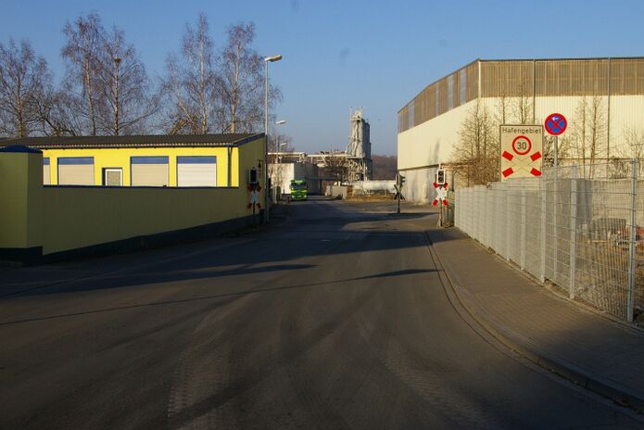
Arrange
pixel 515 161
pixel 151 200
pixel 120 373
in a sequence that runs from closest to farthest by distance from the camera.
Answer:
pixel 120 373 < pixel 515 161 < pixel 151 200

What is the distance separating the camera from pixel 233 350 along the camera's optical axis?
24.7 ft

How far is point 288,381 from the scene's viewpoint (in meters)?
6.30

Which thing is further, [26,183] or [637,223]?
[26,183]

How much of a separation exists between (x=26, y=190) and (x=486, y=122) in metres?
36.6

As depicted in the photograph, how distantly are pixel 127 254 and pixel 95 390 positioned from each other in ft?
46.8

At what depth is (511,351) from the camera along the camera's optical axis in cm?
771

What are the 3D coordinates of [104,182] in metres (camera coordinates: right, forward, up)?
(-12.14, 36.68, 1.83)

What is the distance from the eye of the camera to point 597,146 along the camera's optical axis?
50927 mm

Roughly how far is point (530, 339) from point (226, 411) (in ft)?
13.7

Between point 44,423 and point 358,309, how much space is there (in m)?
6.01

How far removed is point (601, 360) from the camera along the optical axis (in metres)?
6.81

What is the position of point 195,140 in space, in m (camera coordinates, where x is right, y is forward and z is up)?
(-6.74, 34.85, 3.96)

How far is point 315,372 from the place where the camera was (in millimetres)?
6660

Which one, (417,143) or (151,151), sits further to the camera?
(417,143)

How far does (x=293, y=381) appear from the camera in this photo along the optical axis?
6304 millimetres

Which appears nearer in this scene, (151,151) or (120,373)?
(120,373)

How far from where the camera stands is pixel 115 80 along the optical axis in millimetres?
48343

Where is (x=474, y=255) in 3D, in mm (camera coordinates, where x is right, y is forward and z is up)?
(4430, 18906, -1168)

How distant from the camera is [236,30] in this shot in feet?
160

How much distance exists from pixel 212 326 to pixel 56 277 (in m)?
6.52

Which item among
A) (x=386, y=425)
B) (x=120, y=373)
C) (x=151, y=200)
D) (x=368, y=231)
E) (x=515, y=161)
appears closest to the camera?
(x=386, y=425)

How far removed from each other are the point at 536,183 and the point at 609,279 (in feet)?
15.2
